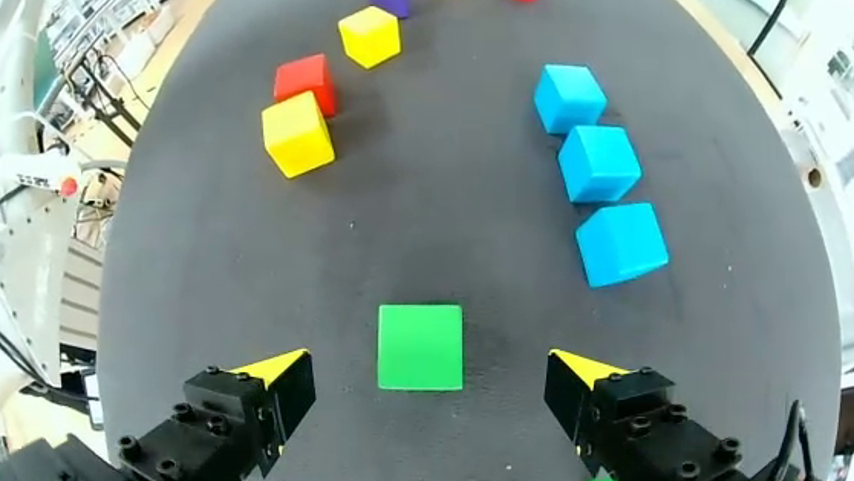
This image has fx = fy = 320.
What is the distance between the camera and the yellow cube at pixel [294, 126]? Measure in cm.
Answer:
Its depth is about 14.1 centimetres.
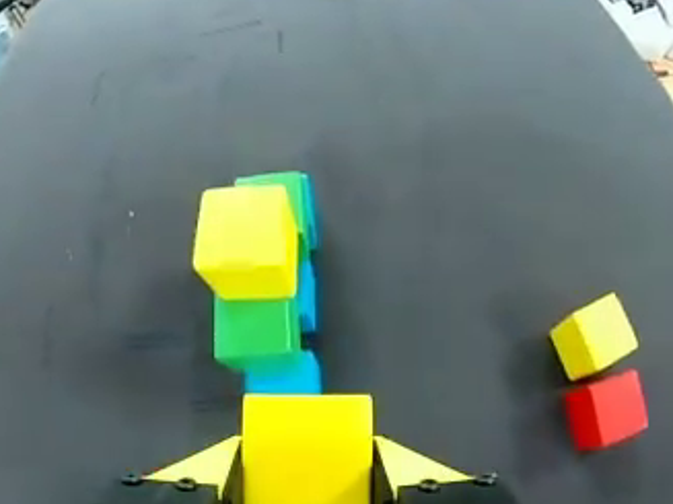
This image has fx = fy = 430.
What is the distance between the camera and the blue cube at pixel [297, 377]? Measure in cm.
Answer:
Its depth is about 18.0 centimetres.
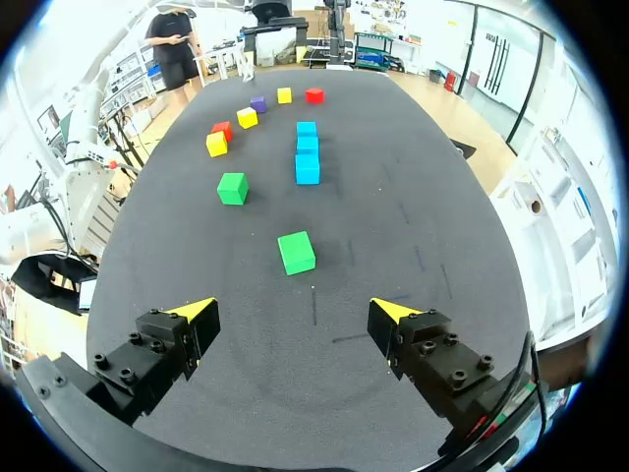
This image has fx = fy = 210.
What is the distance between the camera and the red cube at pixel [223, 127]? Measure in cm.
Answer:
Its depth is about 32.6 centimetres.
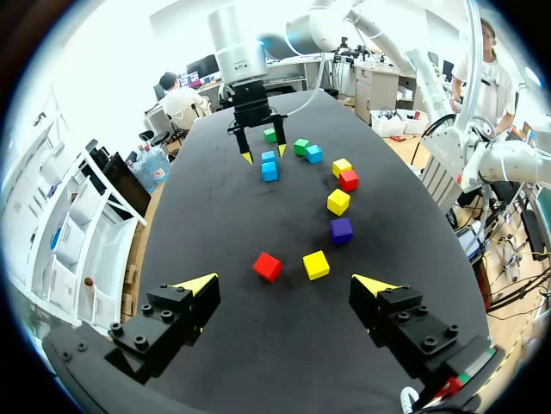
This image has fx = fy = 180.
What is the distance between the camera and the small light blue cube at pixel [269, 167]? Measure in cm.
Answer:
Its depth is about 39.1 centimetres.
